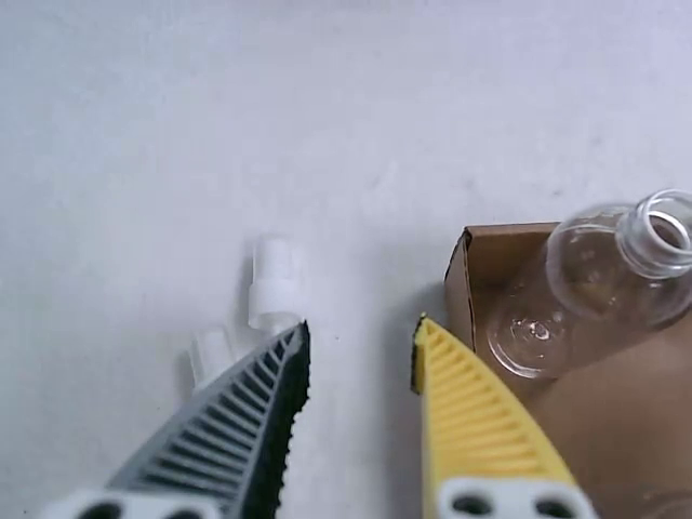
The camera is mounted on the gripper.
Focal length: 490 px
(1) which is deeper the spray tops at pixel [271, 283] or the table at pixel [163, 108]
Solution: table
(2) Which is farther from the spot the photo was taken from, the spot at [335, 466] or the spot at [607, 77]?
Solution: spot at [607, 77]
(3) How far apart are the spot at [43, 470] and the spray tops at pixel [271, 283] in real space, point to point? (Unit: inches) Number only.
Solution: 4.7
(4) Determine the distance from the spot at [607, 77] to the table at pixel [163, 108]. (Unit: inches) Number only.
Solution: 9.5
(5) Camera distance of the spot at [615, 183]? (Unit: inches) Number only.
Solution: 9.6
